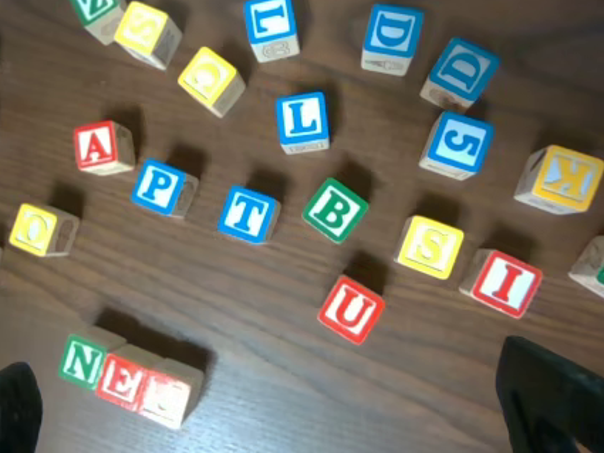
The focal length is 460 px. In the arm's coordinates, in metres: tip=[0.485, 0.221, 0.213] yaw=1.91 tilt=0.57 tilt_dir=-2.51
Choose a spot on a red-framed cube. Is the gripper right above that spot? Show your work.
Red-framed cube: at (353, 306)
Spot straight below the gripper: (313, 309)
Offset right in the image ≈ 0.025 m
Offset up in the image ≈ 0.005 m
Image right, in the arm's axes = (cos(yaw), sin(yaw)) = (cos(1.91), sin(1.91)) = (-0.333, 0.943)
Image up, in the arm's axes = (-sin(yaw), cos(yaw)) = (-0.943, -0.333)
Move = offset right × image right + offset up × image up = 0.025 × (-0.333, 0.943) + 0.005 × (-0.943, -0.333) = (-0.013, 0.022) m
New position = tip + move = (0.485, 0.221) + (-0.013, 0.022) = (0.472, 0.243) m
Distance to move = √((-0.013)² + 0.022²) = 0.026 m
Lined up (within 0.02 m)? 0.026 ≥ 0.02, so no
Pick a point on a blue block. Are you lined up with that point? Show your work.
Blue block: at (249, 210)
Spot straight below the gripper: (313, 309)
Offset right in the image ≈ -0.038 m
Offset up in the image ≈ 0.062 m
Image right, in the arm's axes = (cos(yaw), sin(yaw)) = (cos(1.91), sin(1.91)) = (-0.333, 0.943)
Image up, in the arm's axes = (-sin(yaw), cos(yaw)) = (-0.943, -0.333)
Move = offset right × image right + offset up × image up = -0.038 × (-0.333, 0.943) + 0.062 × (-0.943, -0.333) = (-0.046, -0.056) m
New position = tip + move = (0.485, 0.221) + (-0.046, -0.056) = (0.439, 0.165) m
Distance to move = √((-0.046)² + (-0.056)²) = 0.072 m
Lined up (within 0.02 m)? 0.072 ≥ 0.02, so no
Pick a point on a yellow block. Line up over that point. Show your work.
Yellow block: at (429, 250)
Spot straight below the gripper: (313, 309)
Offset right in the image ≈ 0.069 m
Offset up in the image ≈ 0.037 m
Image right, in the arm's axes = (cos(yaw), sin(yaw)) = (cos(1.91), sin(1.91)) = (-0.333, 0.943)
Image up, in the arm's axes = (-sin(yaw), cos(yaw)) = (-0.943, -0.333)
Move = offset right × image right + offset up × image up = 0.069 × (-0.333, 0.943) + 0.037 × (-0.943, -0.333) = (-0.058, 0.053) m
New position = tip + move = (0.485, 0.221) + (-0.058, 0.053) = (0.427, 0.274) m
Distance to move = √((-0.058)² + 0.053²) = 0.079 m
Lined up already (within 0.02 m)? 0.079 ≥ 0.02, so no
